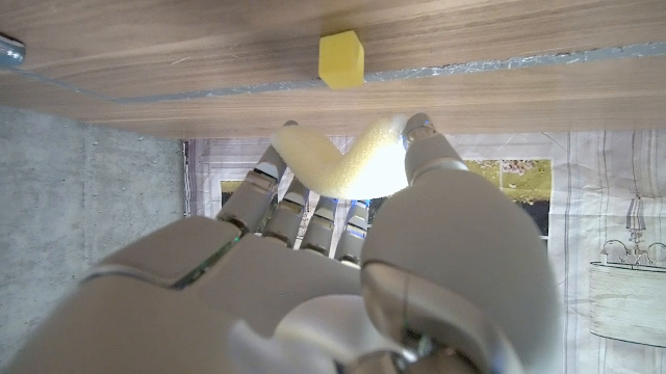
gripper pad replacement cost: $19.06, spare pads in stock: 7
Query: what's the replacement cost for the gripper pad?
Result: $19.06
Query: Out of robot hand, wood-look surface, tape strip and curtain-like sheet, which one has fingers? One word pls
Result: Hand
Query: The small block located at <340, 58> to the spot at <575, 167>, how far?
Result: 45.8 cm.
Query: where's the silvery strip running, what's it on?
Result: on the wood-grain surface
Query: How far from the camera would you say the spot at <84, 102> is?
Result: 31.2 cm.
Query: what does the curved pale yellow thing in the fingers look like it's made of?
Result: It looks like a soft foam or sponge material.
